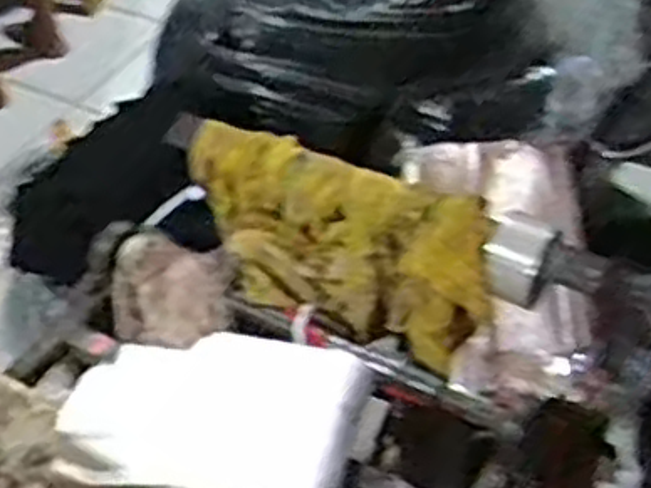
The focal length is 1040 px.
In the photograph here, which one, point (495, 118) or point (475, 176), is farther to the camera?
point (495, 118)

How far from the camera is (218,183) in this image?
1.139 metres

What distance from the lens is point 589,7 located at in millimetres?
1687

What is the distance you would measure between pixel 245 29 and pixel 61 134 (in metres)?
0.477

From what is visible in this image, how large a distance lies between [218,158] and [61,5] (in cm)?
183.9

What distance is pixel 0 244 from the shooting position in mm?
1888

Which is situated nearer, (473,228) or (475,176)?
(473,228)

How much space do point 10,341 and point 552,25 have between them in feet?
3.749

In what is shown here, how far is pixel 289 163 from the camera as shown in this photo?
1064mm

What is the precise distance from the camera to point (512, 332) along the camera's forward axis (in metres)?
1.253

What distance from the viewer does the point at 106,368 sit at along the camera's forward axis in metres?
1.027

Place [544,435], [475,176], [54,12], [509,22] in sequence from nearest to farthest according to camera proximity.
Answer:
[544,435] → [475,176] → [509,22] → [54,12]

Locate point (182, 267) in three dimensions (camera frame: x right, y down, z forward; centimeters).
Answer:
(-14.2, 2.3, 102.7)

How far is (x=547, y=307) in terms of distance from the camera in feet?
4.045

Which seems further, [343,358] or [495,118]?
[495,118]

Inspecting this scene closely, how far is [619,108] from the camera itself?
1817 millimetres

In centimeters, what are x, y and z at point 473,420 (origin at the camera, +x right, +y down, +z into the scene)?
(13.6, 16.1, 94.4)

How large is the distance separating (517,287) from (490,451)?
158 mm

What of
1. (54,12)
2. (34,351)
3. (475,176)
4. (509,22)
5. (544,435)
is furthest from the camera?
(54,12)

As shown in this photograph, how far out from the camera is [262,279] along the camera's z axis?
3.513 ft

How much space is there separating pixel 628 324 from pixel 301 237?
0.879 meters

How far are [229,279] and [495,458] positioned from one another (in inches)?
12.53

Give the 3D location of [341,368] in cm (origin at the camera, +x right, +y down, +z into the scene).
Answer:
(1.5, 11.8, 98.7)
